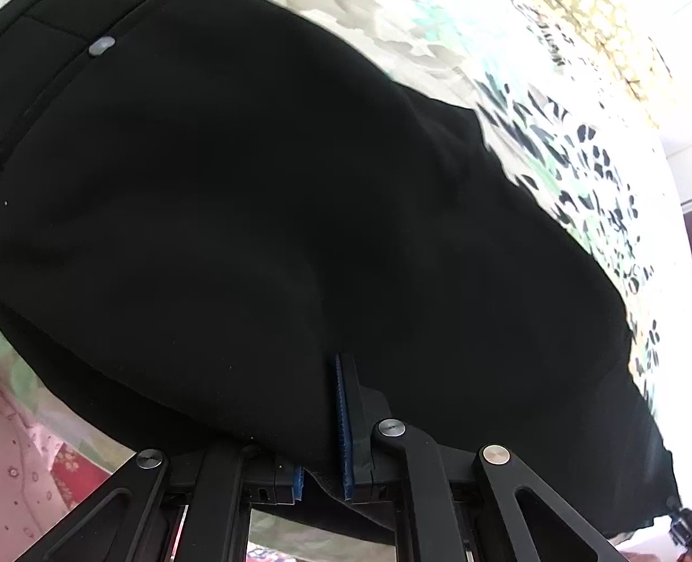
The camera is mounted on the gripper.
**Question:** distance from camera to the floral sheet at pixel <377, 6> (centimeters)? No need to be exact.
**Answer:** 26

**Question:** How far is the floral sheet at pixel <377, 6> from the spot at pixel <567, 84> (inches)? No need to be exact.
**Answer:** 16

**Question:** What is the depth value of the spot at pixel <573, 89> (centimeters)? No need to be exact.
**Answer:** 44

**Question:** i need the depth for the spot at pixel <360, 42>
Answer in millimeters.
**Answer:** 226

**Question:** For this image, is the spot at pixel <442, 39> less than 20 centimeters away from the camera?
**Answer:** Nope

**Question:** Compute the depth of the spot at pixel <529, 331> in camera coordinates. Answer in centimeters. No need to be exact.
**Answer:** 16

